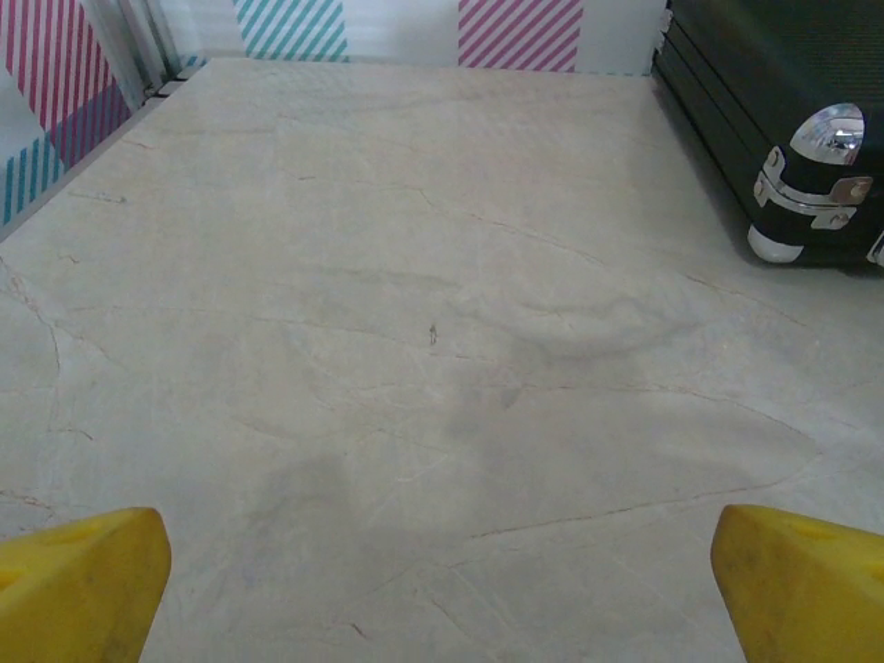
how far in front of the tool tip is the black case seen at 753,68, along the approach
191 mm
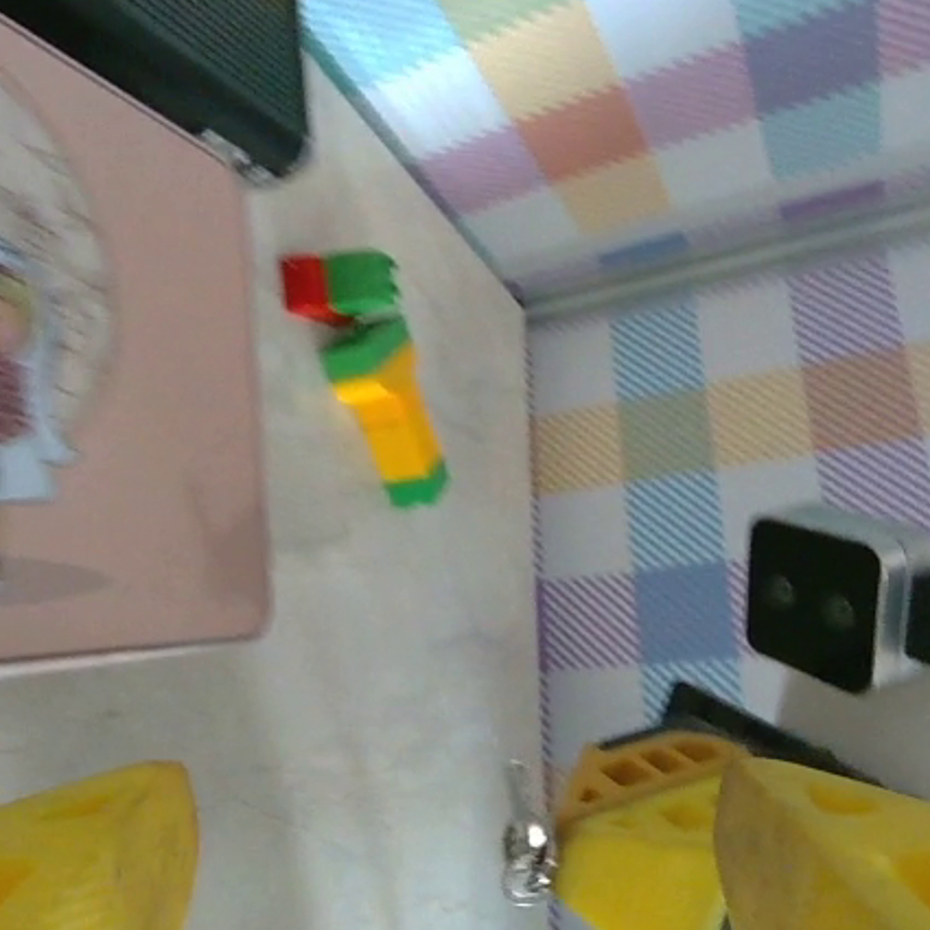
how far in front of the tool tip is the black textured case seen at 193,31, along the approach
315 mm
